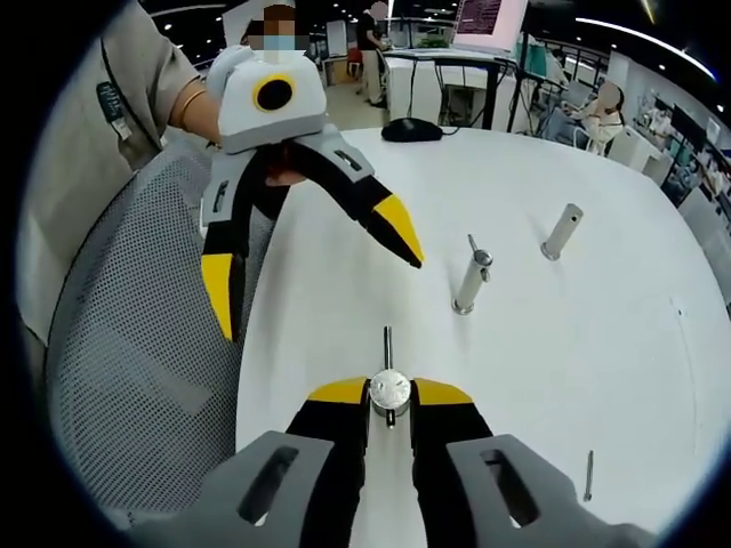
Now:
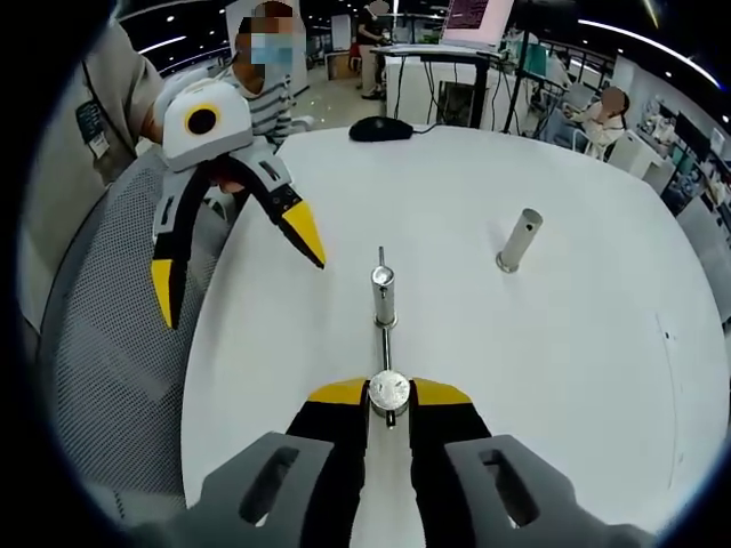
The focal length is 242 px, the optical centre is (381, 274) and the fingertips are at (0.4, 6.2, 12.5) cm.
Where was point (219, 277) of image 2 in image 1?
[268, 278]
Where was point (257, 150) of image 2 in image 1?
[328, 138]
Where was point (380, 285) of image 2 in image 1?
[482, 267]
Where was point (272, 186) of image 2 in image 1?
[355, 177]
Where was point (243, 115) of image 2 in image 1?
[319, 95]
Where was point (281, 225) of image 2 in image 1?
[365, 220]
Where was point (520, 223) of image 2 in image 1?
[565, 216]
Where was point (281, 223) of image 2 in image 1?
[367, 218]
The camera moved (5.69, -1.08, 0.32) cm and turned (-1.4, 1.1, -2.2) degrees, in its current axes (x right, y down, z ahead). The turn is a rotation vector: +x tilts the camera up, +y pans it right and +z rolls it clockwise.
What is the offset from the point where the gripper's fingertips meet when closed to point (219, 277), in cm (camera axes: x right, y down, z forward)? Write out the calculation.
In image 1: (268, 278)
Lens distortion: too large to triangulate
Estimated depth: about 21.6 cm
Right of the camera: about -17.2 cm
Down from the camera: about 0.3 cm
From the fingertips = (right, down, depth) - fingertips = (-17.2, 0.3, 21.6) - (0.4, 6.2, 12.5) = (-17.6, -5.9, 9.1) cm
Between the fingers? no
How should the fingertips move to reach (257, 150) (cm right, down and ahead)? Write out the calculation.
In image 1: (328, 138)
Lens distortion: too large to triangulate
Estimated depth: about 16.2 cm
Right of the camera: about -10.3 cm
Down from the camera: about -10.4 cm
From the fingertips = (right, down, depth) - fingertips = (-10.3, -10.4, 16.2) - (0.4, 6.2, 12.5) = (-10.7, -16.6, 3.7) cm
Between the fingers? no
